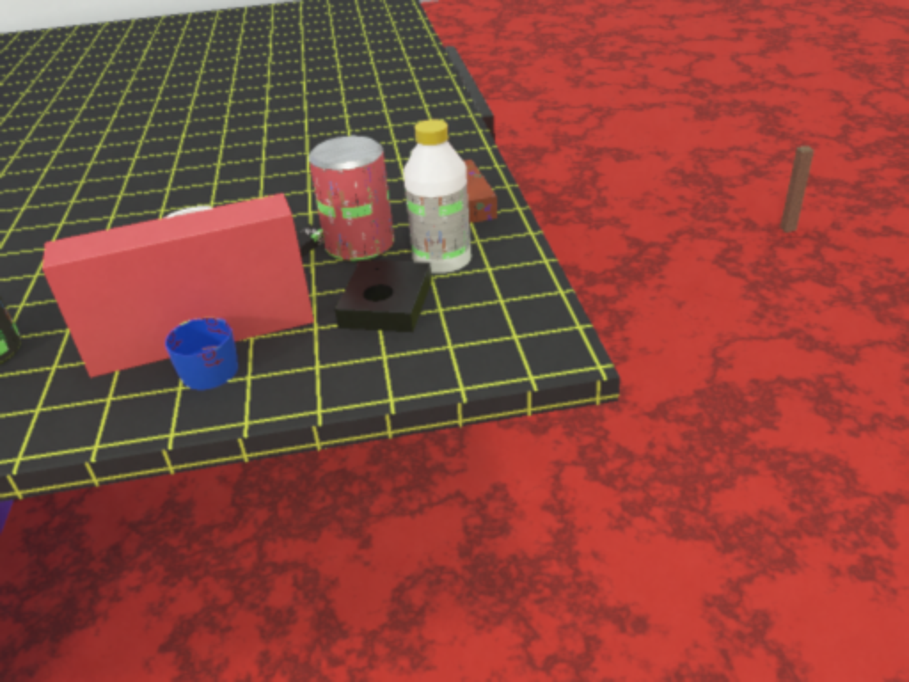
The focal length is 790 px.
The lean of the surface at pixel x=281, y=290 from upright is 0 degrees.
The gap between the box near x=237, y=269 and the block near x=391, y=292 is 0.025 m.
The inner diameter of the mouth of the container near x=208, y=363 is 0.053 m.
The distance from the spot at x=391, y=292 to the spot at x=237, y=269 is 0.143 m.
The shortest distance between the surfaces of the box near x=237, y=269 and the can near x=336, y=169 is 0.071 m.
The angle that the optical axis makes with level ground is 37 degrees.
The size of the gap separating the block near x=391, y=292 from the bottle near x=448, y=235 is 0.015 m.
